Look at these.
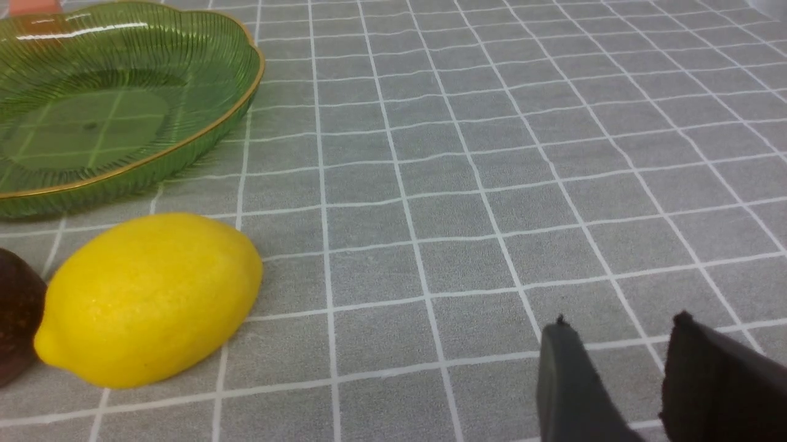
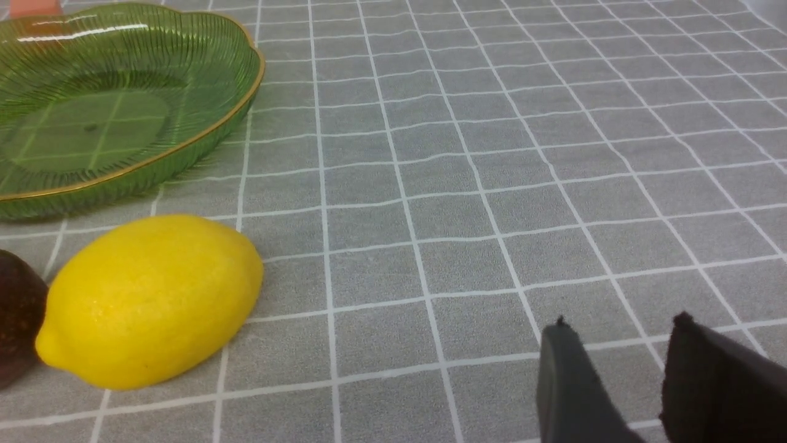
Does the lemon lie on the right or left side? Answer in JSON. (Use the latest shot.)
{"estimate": "left"}
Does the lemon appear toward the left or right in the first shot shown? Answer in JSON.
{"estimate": "left"}
